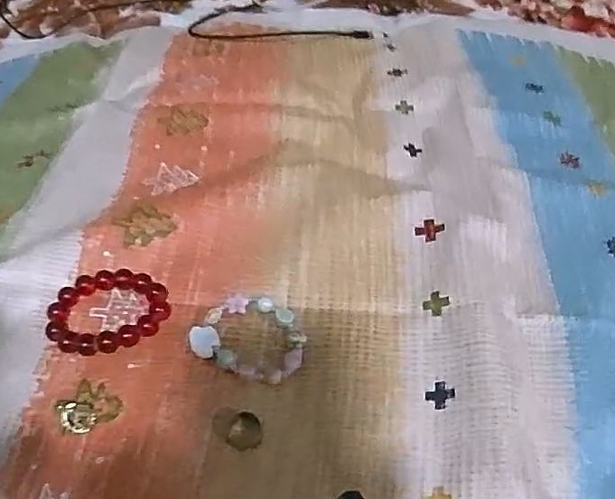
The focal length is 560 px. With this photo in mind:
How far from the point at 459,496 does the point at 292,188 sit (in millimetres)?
237

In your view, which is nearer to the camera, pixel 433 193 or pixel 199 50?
pixel 433 193

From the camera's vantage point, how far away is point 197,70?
0.529 m

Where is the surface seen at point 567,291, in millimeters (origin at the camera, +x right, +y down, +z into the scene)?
(167, 18, 327)

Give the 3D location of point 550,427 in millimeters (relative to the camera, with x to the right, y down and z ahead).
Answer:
(134, 85, 267)

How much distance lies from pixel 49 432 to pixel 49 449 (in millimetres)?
11

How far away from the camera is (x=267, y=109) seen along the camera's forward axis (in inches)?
18.87

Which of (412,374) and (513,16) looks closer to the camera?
(412,374)

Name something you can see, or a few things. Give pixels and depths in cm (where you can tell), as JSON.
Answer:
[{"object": "ring", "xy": [237, 428]}, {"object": "red bracelet", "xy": [108, 314]}, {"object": "cloth", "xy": [572, 408], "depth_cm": 27.4}]

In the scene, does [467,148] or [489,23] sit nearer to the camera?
[467,148]

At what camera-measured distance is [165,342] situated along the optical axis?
1.027 ft

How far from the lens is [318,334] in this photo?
31.4 cm

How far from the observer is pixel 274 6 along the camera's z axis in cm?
65.0

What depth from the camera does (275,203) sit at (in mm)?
387

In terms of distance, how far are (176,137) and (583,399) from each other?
36.1 centimetres

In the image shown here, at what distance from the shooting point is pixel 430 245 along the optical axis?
35.5cm

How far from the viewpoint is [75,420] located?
0.274 metres

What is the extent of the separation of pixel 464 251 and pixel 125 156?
27.6cm
